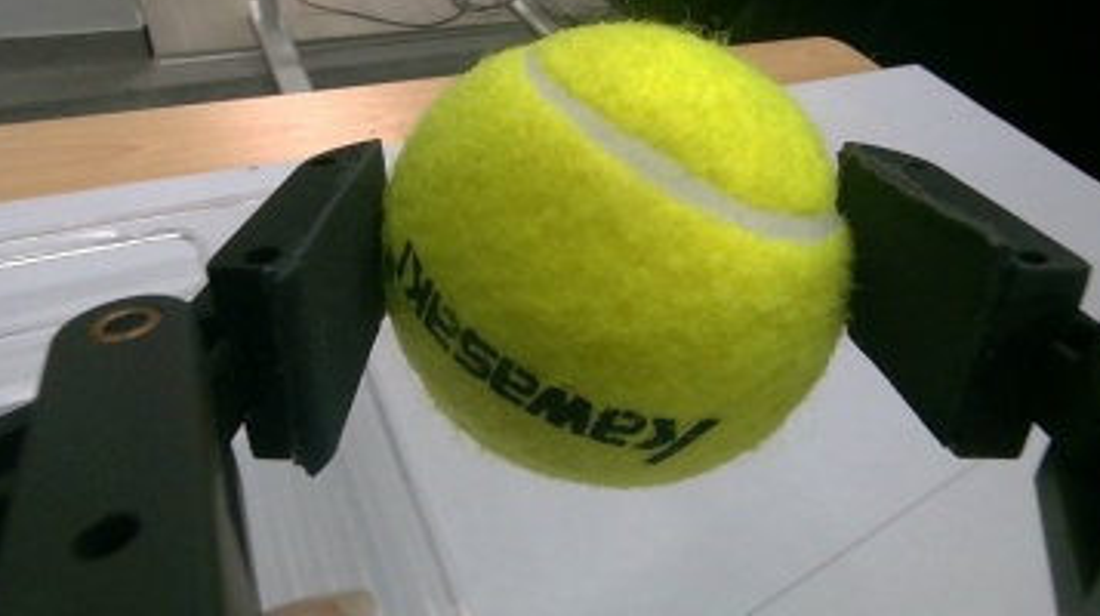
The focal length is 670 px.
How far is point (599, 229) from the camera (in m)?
0.08
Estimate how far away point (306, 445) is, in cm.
8.3
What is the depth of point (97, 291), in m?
0.28
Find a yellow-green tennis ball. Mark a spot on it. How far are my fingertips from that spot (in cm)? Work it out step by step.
Where the fingertips would meet: at (596, 217), depth ≈ 10.8 cm
Yellow-green tennis ball: at (617, 251), depth ≈ 8.1 cm
Ahead = object depth − fingertip depth = 8.1 − 10.8 = -2.7 cm
Right of the fingertips ≈ 0.1 cm
Down from the fingertips ≈ 0.5 cm
Total distance = √(ahead² + right² + down²) = √((-2.7)² + 0.1² + 0.5²) = 2.7 cm
